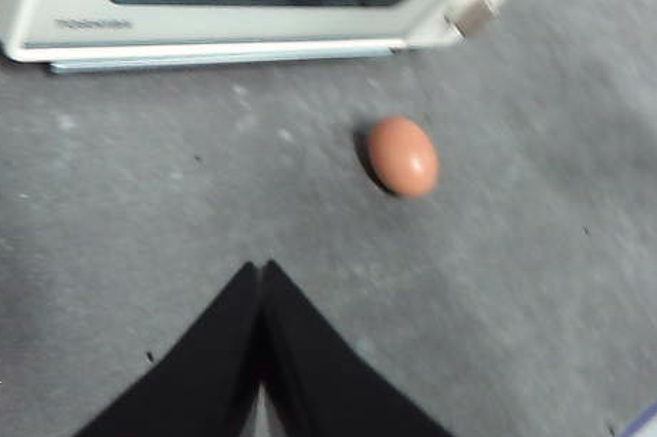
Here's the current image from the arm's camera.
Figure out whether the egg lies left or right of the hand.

Right.

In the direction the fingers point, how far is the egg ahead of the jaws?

Approx. 30.1 centimeters.

